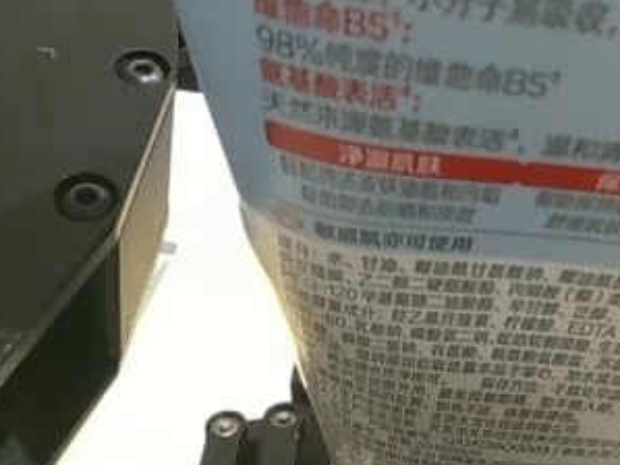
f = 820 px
How far away from the viewer does the spot at (256, 96) sit? Round it.
About 8 cm
What's the distance from my viewpoint to the spot at (504, 50)? Round it.
About 7 cm
How far does the spot at (525, 239) lie from the point of view of this shot? Round it.
About 8 cm
